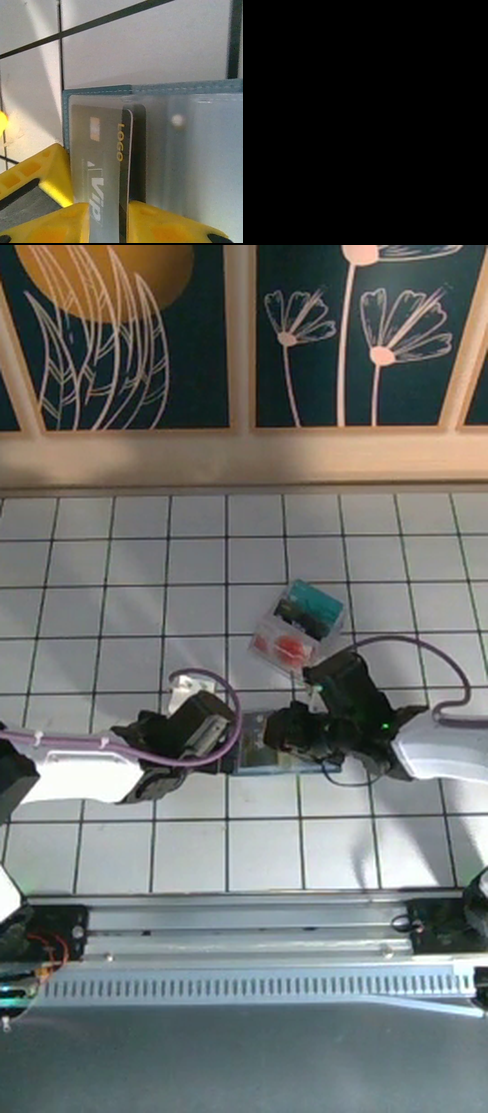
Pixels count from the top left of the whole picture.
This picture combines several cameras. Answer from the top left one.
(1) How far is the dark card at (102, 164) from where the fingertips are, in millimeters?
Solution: 22 mm.
